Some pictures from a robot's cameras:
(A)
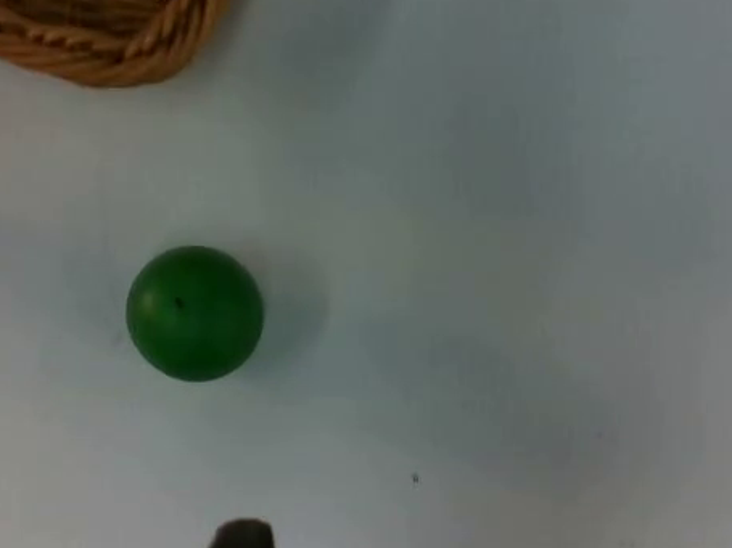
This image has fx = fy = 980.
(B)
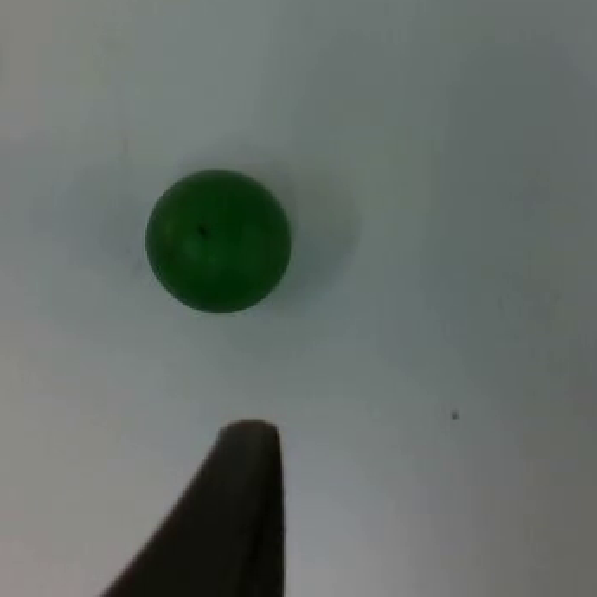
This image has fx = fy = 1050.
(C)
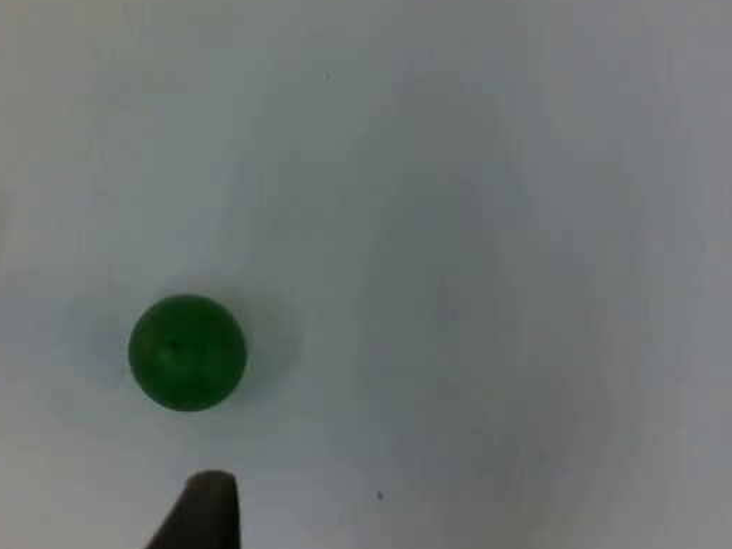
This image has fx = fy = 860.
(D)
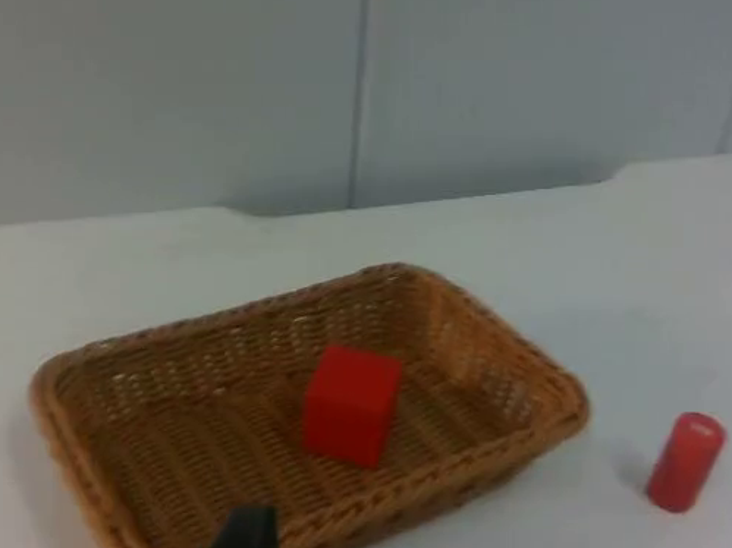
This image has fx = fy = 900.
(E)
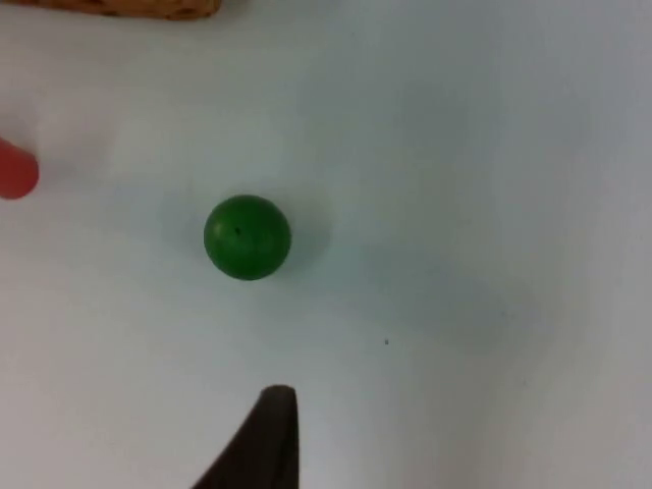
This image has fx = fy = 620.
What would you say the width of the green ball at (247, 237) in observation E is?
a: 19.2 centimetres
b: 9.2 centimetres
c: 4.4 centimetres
c
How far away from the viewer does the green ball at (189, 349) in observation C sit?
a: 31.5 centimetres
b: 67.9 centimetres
a
